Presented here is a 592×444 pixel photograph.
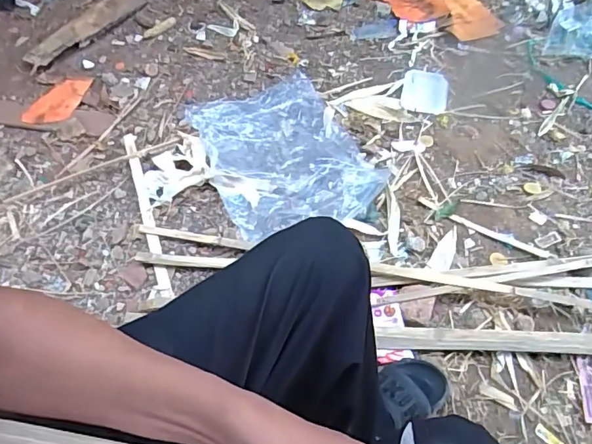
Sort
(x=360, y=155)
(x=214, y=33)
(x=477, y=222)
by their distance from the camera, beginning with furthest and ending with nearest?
1. (x=214, y=33)
2. (x=360, y=155)
3. (x=477, y=222)

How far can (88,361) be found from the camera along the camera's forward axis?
33.0 cm

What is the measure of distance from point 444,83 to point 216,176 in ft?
2.243

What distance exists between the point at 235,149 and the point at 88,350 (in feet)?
3.054

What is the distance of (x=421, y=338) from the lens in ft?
2.895

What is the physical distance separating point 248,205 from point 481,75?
0.762m

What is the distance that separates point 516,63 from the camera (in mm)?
1346

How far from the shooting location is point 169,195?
3.777ft

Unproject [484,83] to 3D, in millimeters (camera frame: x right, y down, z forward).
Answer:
(524, -385, 1290)

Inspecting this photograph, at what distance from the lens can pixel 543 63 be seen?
4.329 ft

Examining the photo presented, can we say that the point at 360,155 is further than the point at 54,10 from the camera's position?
No

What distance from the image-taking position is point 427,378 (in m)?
0.822

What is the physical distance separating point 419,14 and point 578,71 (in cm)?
50.6

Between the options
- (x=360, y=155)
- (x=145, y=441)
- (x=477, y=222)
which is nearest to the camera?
(x=145, y=441)

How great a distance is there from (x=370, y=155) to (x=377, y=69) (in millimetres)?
351

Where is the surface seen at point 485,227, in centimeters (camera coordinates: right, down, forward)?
(42.3, 1.3, 103.6)

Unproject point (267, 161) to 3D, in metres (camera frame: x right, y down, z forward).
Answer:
(-0.071, -0.153, 1.217)

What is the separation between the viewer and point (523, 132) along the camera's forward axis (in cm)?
118.1

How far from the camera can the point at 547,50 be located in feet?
4.420

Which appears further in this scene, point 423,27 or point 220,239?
point 423,27

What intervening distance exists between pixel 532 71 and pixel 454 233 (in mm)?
621

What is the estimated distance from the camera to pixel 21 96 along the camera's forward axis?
1.476m

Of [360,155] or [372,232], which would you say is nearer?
[372,232]
